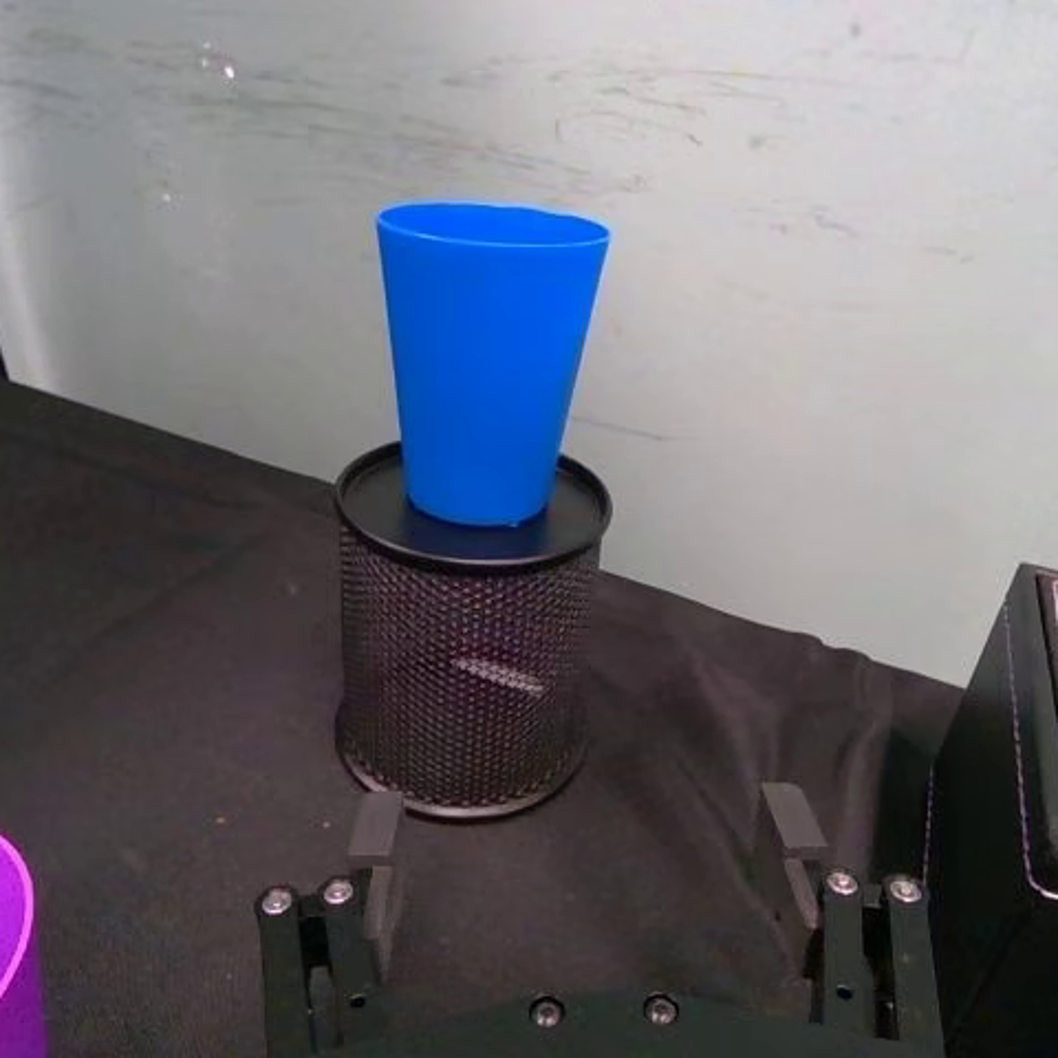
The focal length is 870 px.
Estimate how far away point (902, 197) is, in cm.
56.0
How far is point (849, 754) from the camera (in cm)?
31.4
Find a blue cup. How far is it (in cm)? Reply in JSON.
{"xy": [488, 285], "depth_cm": 20.8}
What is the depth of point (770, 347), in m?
0.636
